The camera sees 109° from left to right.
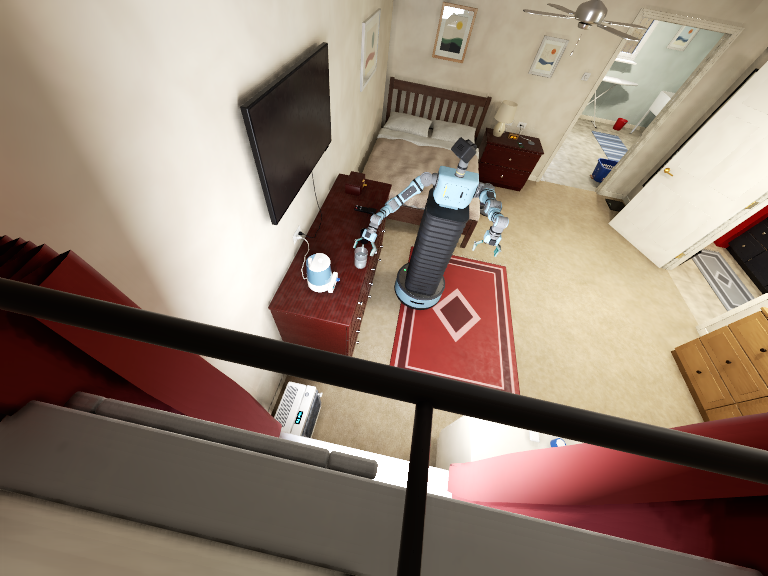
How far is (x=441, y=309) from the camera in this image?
2929 mm

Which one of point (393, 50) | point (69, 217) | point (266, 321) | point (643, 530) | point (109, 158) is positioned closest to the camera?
point (643, 530)

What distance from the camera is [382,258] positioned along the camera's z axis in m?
3.273

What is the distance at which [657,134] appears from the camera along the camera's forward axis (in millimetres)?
3904

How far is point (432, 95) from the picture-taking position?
13.107 feet

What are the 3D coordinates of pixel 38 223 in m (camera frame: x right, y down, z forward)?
(-0.681, -0.127, 0.546)

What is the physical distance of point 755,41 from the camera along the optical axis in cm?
307.6

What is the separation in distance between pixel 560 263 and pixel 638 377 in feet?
4.871

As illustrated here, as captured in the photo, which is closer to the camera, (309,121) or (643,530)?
(643,530)

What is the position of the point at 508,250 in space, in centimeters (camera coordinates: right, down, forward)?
(162.2, -48.8, 360.8)

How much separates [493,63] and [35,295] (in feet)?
15.831

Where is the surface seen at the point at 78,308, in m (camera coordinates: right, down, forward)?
(-0.241, 0.016, 0.218)

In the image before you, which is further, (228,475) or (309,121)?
(309,121)

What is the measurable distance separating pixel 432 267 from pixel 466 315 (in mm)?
834

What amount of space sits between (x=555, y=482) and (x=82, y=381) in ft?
2.688

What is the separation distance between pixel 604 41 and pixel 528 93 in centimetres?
85.6

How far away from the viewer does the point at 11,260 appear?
28.4 centimetres

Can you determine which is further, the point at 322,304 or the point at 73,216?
the point at 322,304

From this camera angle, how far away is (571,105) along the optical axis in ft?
12.556

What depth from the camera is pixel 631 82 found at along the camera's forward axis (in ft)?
19.286

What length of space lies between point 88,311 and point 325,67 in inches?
75.43

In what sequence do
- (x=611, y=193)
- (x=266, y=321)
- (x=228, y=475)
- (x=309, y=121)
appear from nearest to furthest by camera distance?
1. (x=228, y=475)
2. (x=309, y=121)
3. (x=266, y=321)
4. (x=611, y=193)

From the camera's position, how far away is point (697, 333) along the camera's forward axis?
10.306 ft
